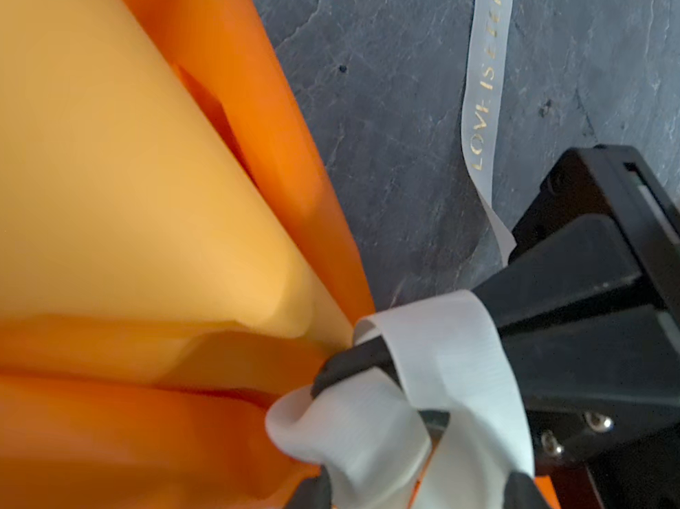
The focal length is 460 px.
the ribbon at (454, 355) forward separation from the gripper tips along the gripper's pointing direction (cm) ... 1.3
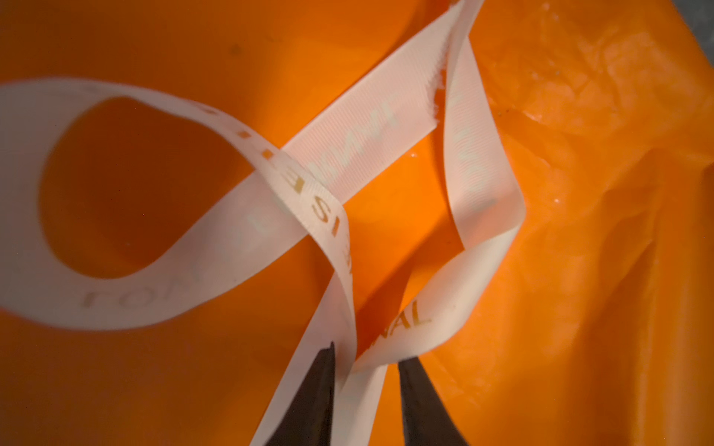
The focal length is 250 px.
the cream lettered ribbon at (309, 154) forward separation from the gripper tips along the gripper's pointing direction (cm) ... 2.1
